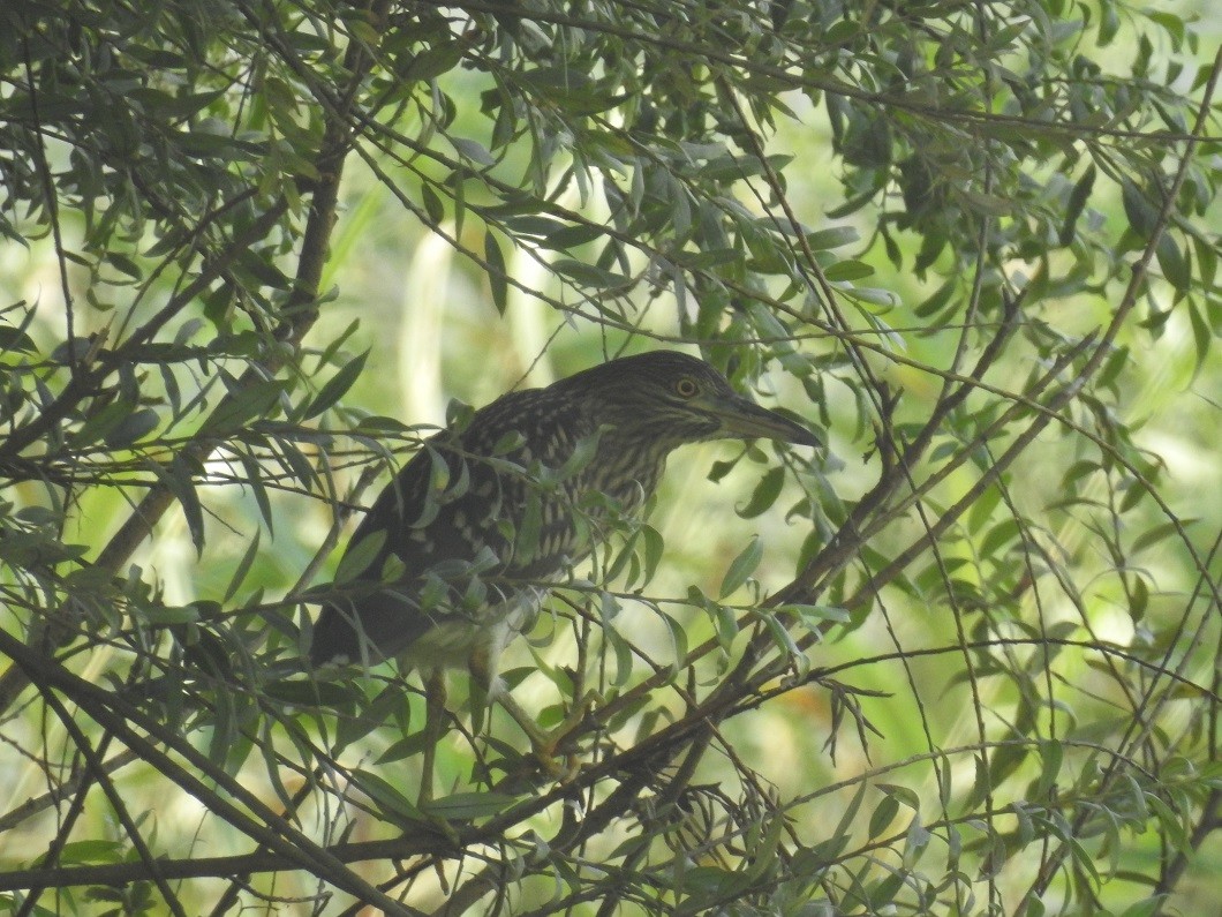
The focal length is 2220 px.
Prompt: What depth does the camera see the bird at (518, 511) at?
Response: 55.8 inches

